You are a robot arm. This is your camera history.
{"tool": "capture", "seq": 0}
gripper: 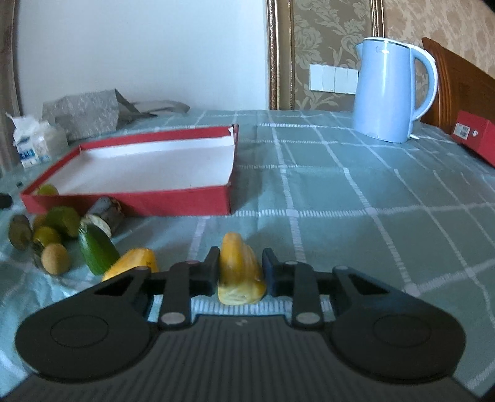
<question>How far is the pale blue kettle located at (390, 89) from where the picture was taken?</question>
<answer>38.4 cm</answer>
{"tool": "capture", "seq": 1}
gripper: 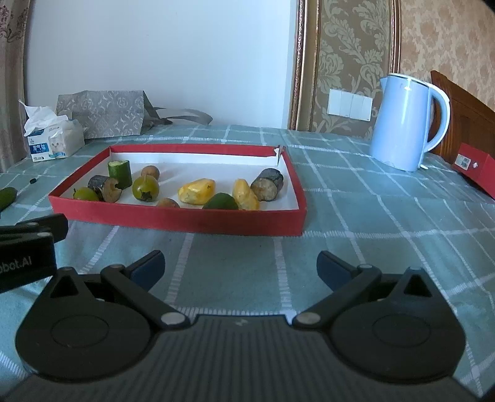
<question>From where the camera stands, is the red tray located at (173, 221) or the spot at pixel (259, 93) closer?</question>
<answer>The red tray located at (173, 221)</answer>
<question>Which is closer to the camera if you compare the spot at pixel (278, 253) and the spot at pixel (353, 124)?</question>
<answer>The spot at pixel (278, 253)</answer>
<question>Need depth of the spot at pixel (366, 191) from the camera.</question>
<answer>35.4 cm</answer>
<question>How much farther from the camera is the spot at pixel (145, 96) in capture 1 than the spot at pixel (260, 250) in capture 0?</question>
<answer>32.3 cm</answer>
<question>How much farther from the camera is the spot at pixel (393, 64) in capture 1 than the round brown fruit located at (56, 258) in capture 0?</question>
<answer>45.9 cm</answer>
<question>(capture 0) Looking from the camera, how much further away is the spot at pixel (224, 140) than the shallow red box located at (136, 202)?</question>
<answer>15.9 cm</answer>
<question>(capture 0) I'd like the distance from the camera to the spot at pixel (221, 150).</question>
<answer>36.8 cm</answer>
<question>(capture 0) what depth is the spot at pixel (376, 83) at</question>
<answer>39.9 cm</answer>
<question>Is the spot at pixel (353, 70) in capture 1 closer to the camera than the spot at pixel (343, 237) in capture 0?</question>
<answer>No</answer>
